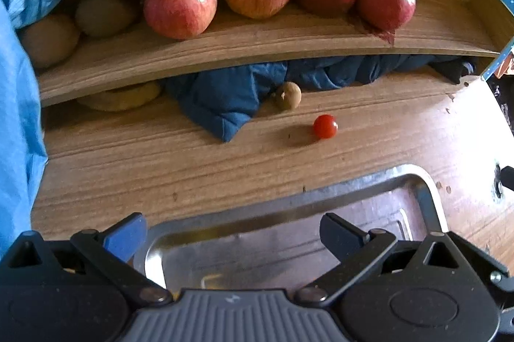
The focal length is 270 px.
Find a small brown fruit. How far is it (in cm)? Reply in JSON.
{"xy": [288, 96], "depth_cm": 26.2}
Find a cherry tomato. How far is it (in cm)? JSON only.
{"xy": [325, 126], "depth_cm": 25.3}
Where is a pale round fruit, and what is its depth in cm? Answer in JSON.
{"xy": [121, 99], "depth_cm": 25.8}
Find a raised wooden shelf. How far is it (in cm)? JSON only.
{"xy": [267, 49], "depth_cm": 22.9}
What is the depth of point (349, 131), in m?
0.272
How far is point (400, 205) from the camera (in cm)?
23.7
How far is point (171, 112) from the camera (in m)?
0.278
